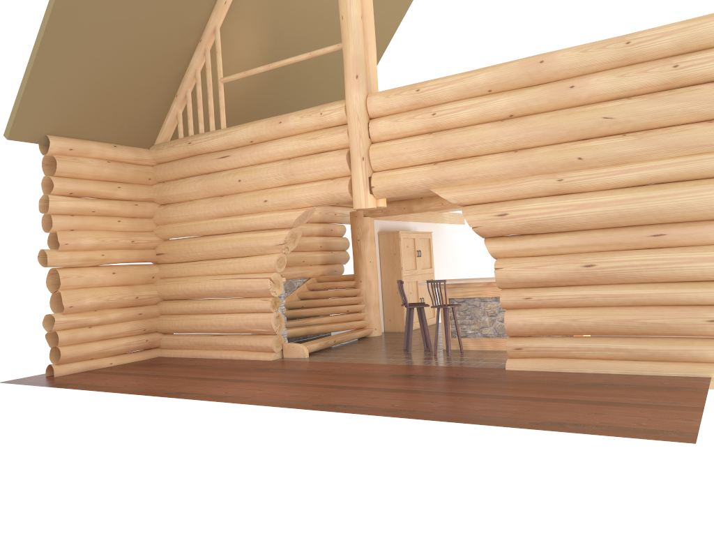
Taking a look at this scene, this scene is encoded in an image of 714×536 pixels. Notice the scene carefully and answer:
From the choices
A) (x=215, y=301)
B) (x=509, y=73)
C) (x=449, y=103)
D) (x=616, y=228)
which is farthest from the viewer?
(x=215, y=301)

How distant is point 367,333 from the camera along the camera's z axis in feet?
46.0

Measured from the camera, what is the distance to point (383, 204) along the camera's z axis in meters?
10.7

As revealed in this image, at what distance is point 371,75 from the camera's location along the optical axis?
34.7ft

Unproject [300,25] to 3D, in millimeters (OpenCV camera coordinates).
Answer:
(-1289, -5498, 14031)

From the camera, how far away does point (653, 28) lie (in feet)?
26.3

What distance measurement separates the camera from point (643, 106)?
8.01m

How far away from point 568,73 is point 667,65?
4.10 feet

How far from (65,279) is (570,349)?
8.84 metres

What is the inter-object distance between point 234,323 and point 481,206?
17.6 feet

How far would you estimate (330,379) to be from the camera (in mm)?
9181

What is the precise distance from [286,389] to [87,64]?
271 inches

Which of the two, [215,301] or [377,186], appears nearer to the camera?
[377,186]

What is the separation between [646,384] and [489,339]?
370 cm

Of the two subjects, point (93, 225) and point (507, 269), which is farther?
point (93, 225)

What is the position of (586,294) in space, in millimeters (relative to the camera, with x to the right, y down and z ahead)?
(3140, 368, 8477)

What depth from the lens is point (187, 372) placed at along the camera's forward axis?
1072 cm

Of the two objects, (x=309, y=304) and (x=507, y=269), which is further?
(x=309, y=304)

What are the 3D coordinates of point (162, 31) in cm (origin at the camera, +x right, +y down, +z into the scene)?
(-365, -443, 1158)

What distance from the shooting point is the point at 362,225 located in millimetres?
14247

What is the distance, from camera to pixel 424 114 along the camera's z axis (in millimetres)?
9735

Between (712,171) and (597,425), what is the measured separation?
3.88 metres

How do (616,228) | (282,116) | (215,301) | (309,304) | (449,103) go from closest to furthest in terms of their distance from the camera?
1. (616,228)
2. (449,103)
3. (282,116)
4. (215,301)
5. (309,304)
